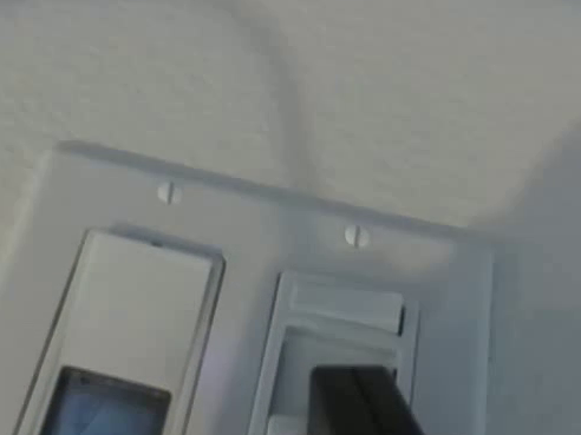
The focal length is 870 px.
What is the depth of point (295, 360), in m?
0.191
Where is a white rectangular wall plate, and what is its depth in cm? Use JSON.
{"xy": [350, 274], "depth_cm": 20.6}
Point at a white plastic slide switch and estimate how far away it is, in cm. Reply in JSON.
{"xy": [113, 386], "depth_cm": 18.3}
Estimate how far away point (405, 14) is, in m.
0.261
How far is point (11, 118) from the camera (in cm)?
22.4
